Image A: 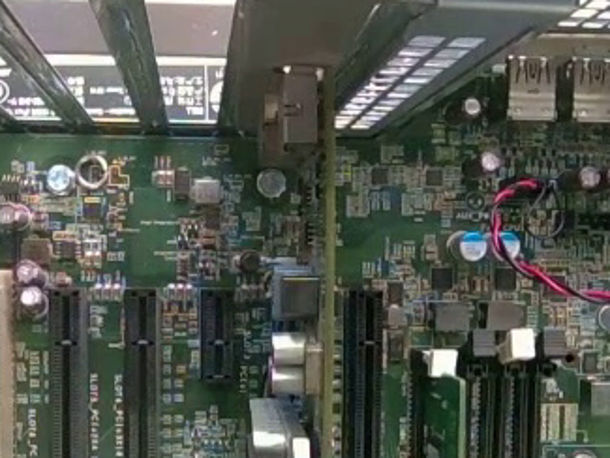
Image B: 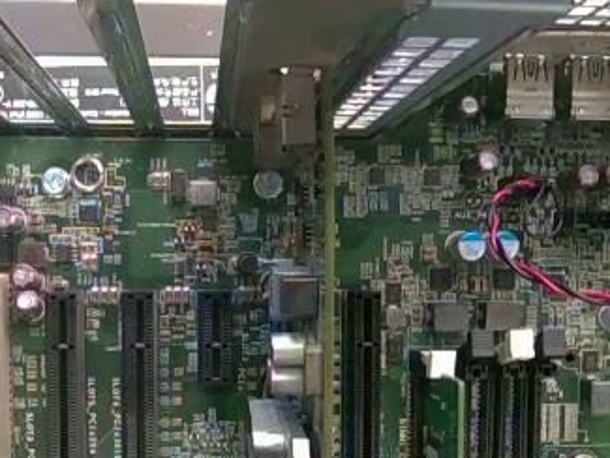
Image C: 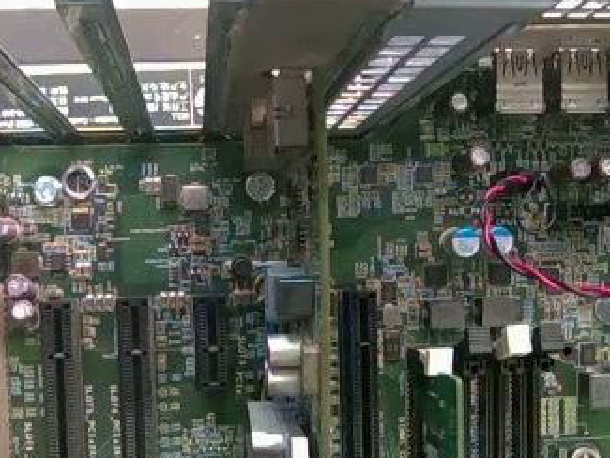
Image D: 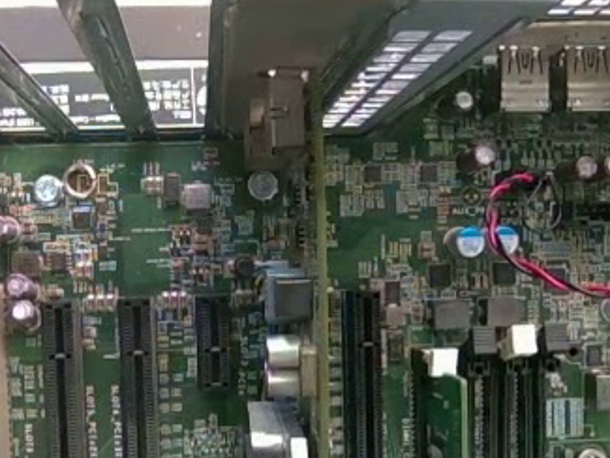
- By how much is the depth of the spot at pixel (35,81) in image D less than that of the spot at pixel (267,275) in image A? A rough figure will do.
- 0.07 meters.
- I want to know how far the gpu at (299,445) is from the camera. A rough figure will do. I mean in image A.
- Around 0.13 meters.
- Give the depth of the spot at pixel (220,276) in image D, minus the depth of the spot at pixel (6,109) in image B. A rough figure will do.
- 0.03 meters.
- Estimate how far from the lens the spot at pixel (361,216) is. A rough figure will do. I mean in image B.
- Around 0.21 meters.
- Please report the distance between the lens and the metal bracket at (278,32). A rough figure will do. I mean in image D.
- Around 0.11 meters.
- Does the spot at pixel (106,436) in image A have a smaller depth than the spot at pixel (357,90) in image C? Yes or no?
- No.
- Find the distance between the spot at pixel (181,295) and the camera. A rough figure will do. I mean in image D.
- Around 0.20 meters.
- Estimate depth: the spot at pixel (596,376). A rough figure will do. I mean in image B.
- Around 0.22 meters.
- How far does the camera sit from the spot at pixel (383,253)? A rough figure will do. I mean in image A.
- Around 0.21 meters.
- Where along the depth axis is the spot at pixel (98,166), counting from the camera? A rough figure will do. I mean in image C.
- Around 0.20 meters.
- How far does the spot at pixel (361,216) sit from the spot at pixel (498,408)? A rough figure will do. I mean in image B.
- Around 0.07 meters.
